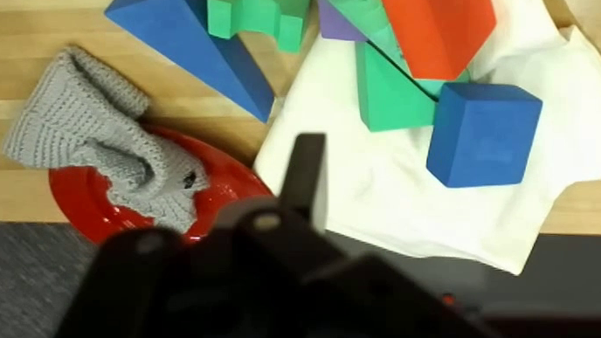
> I'd like the distance from the camera to the blue block at (485, 121). Answer in centimetres. Number only.
49.0
> Order the green block at (252, 5) and the white cloth at (396, 209) by distance to the camera: which is closest?
green block
> In three-dimensional space, how far apart are the green block at (252, 5) and the white cloth at (396, 209), in centimetres? Number only.
23.3
> Check whether the blue block at (485, 121) measures more than 3 cm from side to side. (Y/N)
Y
